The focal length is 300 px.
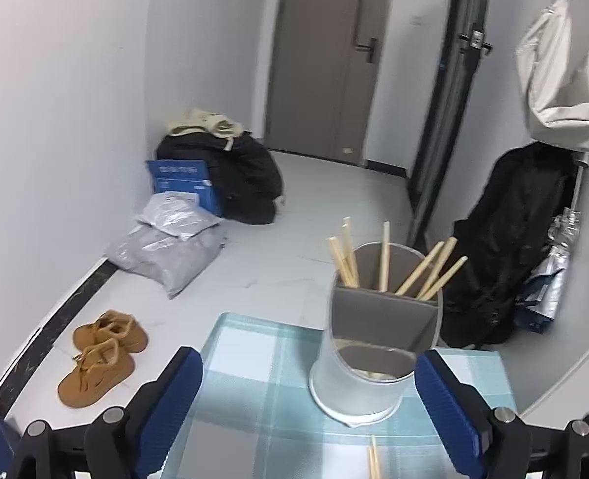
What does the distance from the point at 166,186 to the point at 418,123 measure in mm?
1905

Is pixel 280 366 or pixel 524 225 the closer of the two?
pixel 280 366

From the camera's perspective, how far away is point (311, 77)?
217.7cm

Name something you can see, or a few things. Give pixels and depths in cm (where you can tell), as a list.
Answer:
- blue-and-white checked tablecloth (258, 436): 27.1 cm
- metal utensil holder (373, 332): 29.0 cm
- white bag (567, 77)
- blue box (184, 183): 121.4 cm

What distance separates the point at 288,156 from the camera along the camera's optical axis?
245.4 centimetres

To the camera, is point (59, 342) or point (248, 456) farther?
point (59, 342)

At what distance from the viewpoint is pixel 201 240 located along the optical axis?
1124 millimetres

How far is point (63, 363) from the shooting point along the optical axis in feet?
2.22

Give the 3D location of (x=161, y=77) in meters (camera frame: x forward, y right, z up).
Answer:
(1.083, -0.575, 0.716)

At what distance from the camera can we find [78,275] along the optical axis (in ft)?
2.85

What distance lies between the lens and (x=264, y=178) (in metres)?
1.32

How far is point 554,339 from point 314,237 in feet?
3.73

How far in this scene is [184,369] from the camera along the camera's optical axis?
9.1 cm

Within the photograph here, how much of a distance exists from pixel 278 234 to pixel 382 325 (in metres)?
1.15

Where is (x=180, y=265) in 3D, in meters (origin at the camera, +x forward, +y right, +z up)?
(0.993, -0.396, -0.084)

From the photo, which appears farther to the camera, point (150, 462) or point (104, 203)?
point (104, 203)

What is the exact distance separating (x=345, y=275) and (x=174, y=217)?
1005 millimetres

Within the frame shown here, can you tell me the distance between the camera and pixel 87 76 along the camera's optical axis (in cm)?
69.2
